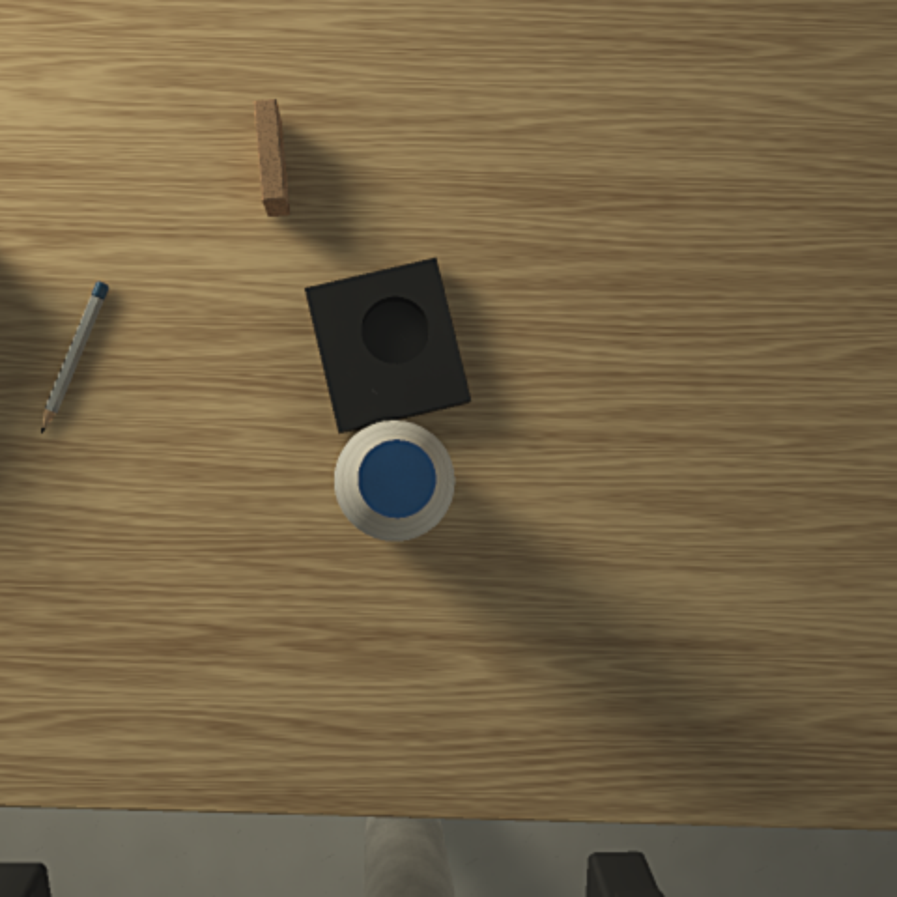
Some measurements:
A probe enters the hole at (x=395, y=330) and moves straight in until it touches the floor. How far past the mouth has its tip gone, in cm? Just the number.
1.1
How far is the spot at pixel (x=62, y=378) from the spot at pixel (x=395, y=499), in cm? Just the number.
22.3
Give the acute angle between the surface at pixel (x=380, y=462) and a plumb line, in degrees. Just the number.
90
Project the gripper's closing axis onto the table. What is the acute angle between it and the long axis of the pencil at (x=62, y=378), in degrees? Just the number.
68
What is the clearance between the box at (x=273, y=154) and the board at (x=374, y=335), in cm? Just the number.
4.5
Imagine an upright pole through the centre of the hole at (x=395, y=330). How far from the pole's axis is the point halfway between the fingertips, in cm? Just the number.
14.2
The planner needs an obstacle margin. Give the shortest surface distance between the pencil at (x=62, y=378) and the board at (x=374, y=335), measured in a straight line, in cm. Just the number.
10.7
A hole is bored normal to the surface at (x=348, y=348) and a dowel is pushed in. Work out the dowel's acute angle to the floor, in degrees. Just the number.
90
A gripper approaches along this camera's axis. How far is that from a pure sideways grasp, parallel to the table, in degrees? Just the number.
84
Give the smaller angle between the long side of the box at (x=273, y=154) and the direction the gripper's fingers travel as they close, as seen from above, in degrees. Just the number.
86
